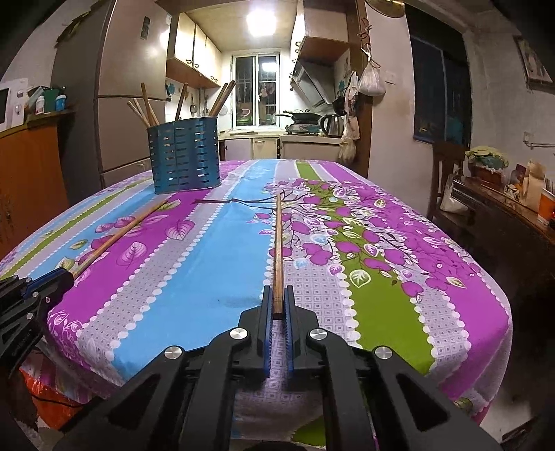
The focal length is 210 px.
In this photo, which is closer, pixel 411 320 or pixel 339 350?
pixel 339 350

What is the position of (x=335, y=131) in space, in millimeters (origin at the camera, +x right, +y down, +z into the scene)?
(487, -857, 1549)

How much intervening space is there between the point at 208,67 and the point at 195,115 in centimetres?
84.5

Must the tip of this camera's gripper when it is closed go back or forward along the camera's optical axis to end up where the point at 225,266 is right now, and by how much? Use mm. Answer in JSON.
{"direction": "forward", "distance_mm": 36}

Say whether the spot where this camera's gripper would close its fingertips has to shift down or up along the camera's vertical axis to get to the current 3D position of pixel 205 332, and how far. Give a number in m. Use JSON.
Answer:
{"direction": "down", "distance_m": 0.018}

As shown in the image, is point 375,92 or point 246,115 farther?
point 246,115

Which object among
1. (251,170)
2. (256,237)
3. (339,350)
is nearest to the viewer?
(339,350)

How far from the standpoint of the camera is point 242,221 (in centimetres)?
24.4

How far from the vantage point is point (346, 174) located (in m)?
0.506

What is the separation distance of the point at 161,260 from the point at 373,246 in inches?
7.78

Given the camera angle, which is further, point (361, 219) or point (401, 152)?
point (401, 152)

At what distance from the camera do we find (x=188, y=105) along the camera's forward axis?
97.20 inches

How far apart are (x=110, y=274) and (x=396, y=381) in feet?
0.705

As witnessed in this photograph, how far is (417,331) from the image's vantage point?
99 mm

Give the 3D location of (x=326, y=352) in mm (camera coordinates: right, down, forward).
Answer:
(18, 42, 68)

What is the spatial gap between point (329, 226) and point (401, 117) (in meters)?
1.446

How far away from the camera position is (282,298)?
129 mm

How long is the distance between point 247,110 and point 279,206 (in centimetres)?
350.0

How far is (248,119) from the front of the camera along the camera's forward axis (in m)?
3.150

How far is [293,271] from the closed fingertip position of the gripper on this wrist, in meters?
0.034

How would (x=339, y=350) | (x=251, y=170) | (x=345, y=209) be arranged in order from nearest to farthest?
(x=339, y=350) < (x=345, y=209) < (x=251, y=170)

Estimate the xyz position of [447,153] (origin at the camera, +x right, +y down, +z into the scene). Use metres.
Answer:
(1.358, -0.658, 1.185)

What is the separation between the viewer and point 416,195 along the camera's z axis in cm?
138.0

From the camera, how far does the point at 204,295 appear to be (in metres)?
0.136

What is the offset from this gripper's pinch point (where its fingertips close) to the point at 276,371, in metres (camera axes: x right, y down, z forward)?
(-0.001, 0.027, -0.042)

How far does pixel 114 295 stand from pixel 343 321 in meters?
0.166

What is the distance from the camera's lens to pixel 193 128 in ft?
1.089
